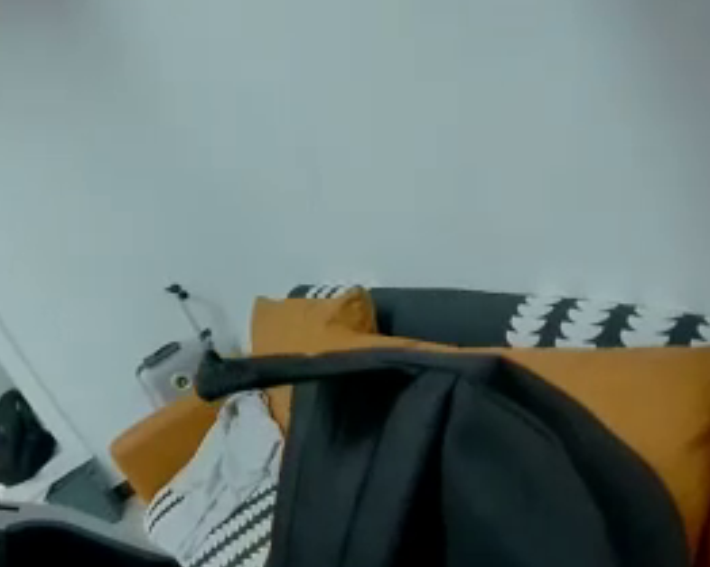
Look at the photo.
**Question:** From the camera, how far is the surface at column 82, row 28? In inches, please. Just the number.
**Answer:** 66.6

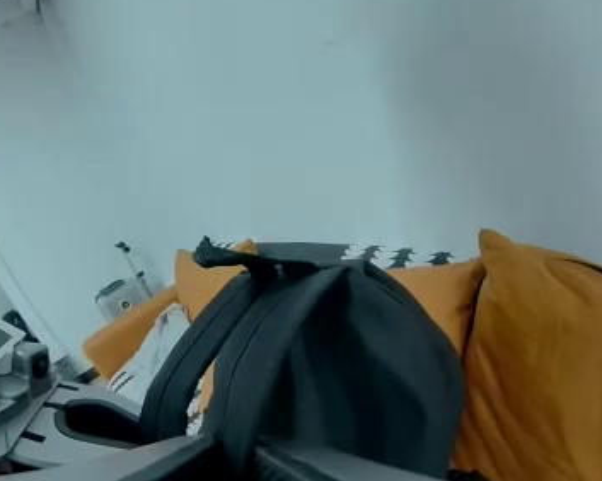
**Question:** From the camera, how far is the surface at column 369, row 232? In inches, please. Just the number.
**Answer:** 23.4

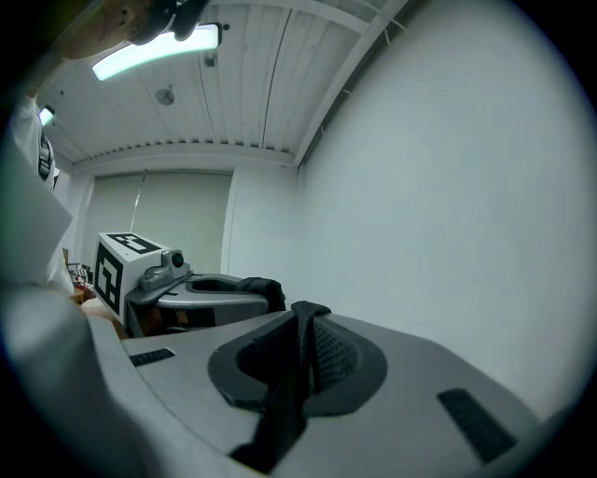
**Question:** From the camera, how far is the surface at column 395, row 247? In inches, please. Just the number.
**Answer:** 25.6

